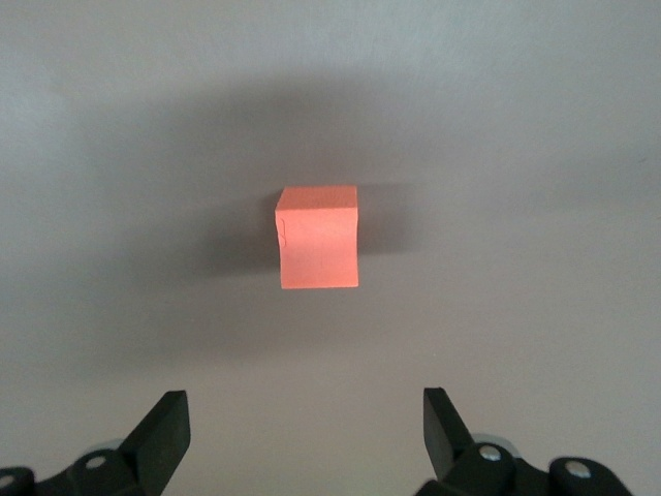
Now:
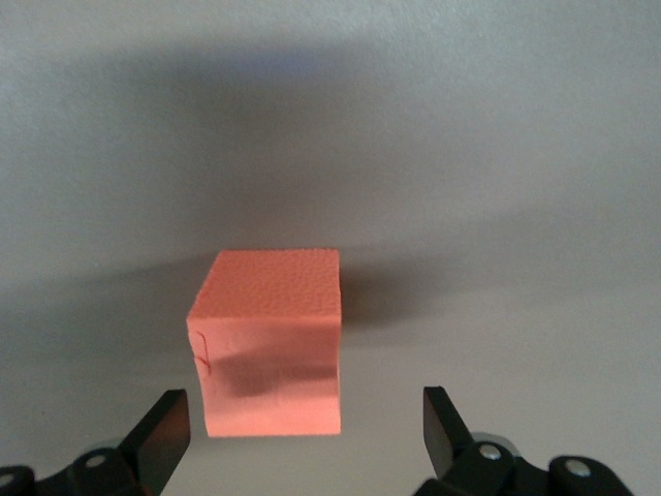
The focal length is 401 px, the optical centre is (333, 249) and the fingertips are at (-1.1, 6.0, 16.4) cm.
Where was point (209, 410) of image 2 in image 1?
[283, 269]
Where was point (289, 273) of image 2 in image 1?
[328, 194]
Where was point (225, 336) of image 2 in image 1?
[295, 220]
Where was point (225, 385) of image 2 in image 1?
[293, 252]
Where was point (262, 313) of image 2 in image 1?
[315, 208]
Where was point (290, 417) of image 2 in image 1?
[329, 274]
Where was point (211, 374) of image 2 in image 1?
[286, 245]
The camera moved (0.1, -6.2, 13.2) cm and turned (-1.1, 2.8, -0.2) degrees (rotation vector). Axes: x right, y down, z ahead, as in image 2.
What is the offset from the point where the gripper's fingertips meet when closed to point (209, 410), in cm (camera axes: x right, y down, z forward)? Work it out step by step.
Match in image 1: (283, 269)
Lens distortion: small
With the camera's turn undone = (283, 269) rotated by (1.1, -2.8, 0.2) degrees = (263, 261)
Disparity in y = 261 - 410 = -149 px
Pixels from centre = 261 - 249 = 12 px
Depth = (focal length * move down - pixels from centre * move ahead) / disparity = (401 * (-6.2) - 12 * 13.2) / (-149) = (-2486.2 - 158.4) / (-149) = -2644.6 / (-149) = 17.7 cm
Right of the camera = (x - centre x) * depth / focal length = (209 - 333) * 17.7 / 401 = -5.5 cm
Down from the camera = (y - centre y) * depth / focal length = (410 - 249) * 17.7 / 401 = 7.1 cm
Offset = (right, down, depth) - fingertips = (-5.5, 7.1, 17.7) - (-1.1, 6.0, 16.4) = (-4.4, 1.1, 1.3) cm
Between the fingers? maybe
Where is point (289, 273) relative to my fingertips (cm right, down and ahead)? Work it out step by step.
Match in image 1: (328, 194)
Lens distortion: small
With the camera's turn undone = (328, 194) rotated by (1.1, -2.8, 0.2) degrees = (309, 186)
Disparity in y = 186 - 273 = -87 px
Pixels from centre = 186 - 249 = -63 px
Depth = (focal length * move down - pixels from centre * move ahead) / disparity = (401 * (-6.2) - (-63) * 13.2) / (-87) = (-2486.2 - (-831.6)) / (-87) = -1654.6 / (-87) = 19.0 cm
Right of the camera = (x - centre x) * depth / focal length = (289 - 333) * 19.0 / 401 = -2.1 cm
Down from the camera = (y - centre y) * depth / focal length = (273 - 249) * 19.0 / 401 = 1.1 cm
Offset = (right, down, depth) - fingertips = (-2.1, 1.1, 19.0) - (-1.1, 6.0, 16.4) = (-1.0, -4.9, 2.6) cm
Between the fingers? no
